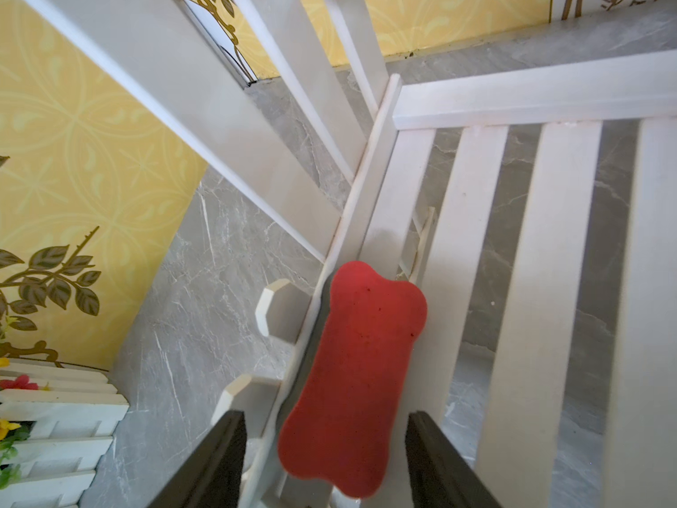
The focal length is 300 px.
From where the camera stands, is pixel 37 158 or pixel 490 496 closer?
pixel 490 496

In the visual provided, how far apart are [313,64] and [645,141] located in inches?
4.90

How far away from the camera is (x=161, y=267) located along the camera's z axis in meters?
0.43

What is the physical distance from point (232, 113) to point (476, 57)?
35.1 cm

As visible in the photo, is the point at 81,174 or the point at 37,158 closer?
the point at 37,158

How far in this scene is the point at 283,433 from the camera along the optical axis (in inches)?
3.98

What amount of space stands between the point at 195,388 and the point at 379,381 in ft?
0.97

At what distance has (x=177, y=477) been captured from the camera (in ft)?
0.21

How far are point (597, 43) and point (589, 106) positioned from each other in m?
0.25

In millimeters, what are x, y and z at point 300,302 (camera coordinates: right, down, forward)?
(-16, 19, 124)

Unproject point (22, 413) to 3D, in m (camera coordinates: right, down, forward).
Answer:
(-0.300, 0.141, 0.266)

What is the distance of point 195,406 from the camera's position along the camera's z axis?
31.5 cm

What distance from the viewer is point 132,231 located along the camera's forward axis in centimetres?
44.4

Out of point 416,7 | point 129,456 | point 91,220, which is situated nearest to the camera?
point 129,456

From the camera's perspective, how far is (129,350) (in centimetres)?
39.3

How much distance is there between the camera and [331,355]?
0.354 feet

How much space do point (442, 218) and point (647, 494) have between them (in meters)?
0.10

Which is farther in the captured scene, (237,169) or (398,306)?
(398,306)

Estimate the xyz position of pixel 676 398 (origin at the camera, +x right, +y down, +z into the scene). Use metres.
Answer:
(0.095, 0.038, 0.091)

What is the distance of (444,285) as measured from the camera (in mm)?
127

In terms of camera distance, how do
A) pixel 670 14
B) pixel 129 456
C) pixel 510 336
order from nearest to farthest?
pixel 510 336, pixel 670 14, pixel 129 456

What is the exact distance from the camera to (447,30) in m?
0.38
